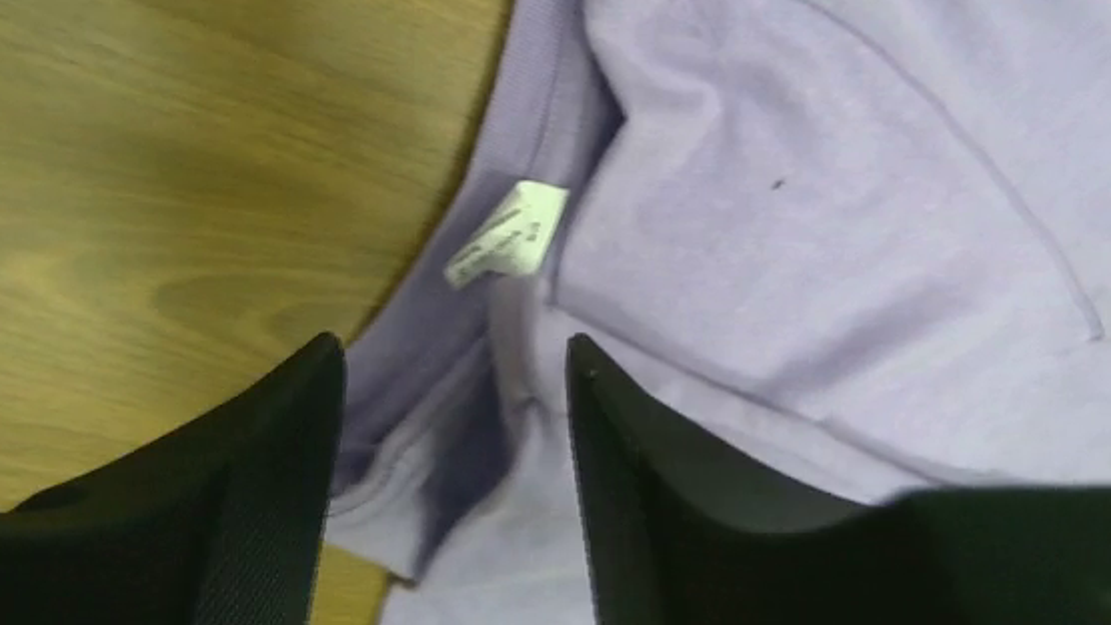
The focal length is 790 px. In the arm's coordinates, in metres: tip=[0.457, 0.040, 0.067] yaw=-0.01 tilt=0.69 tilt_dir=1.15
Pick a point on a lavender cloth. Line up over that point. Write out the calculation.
Lavender cloth: pixel (809, 65)
Spot straight below the gripper: (400, 274)
Error right in the image ~ 0.111 m
Error up in the image ~ 0.048 m
Image right, in the arm's axes = (cos(yaw), sin(yaw)) = (cos(-0.01), sin(-0.01)) = (1.000, -0.010)
Image up, in the arm's axes = (-sin(yaw), cos(yaw)) = (0.010, 1.000)
Move = error right * image right + error up * image up = 0.111 * (1.000, -0.010) + 0.048 * (0.010, 1.000) = (0.111, 0.047) m
New position = tip + move = (0.457, 0.040) + (0.111, 0.047) = (0.568, 0.087) m
Distance to move = sqrt(0.111**2 + 0.047**2) = 0.121 m
Lined up before the move (within 0.02 m)? 0.121 >= 0.02, so no
